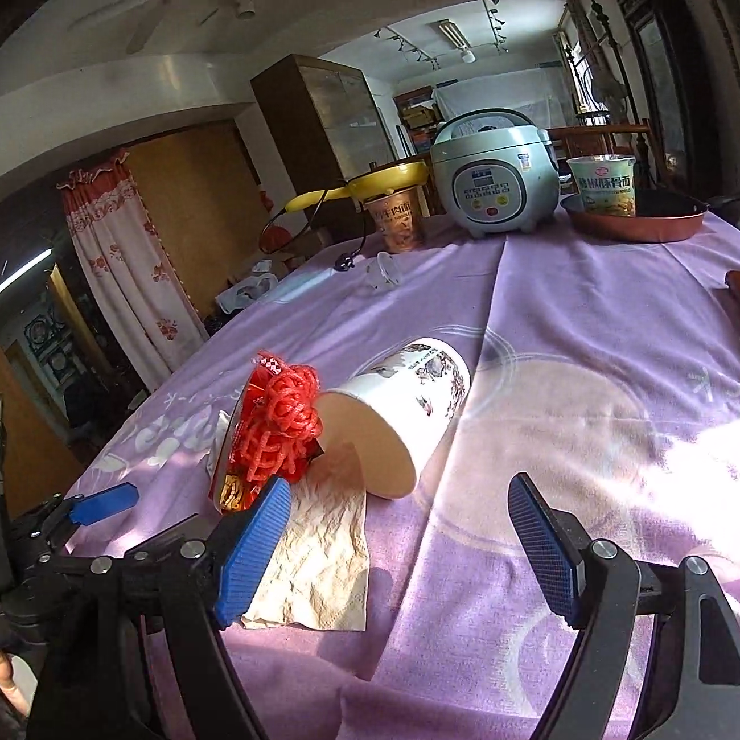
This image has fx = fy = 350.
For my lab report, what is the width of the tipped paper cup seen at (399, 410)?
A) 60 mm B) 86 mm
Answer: A)
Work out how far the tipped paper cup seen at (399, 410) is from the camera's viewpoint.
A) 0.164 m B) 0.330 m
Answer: A)
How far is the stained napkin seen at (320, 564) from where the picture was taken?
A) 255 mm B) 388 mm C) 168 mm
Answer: C)
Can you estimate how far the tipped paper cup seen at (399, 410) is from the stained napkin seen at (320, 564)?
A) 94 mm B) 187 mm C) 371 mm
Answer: A)
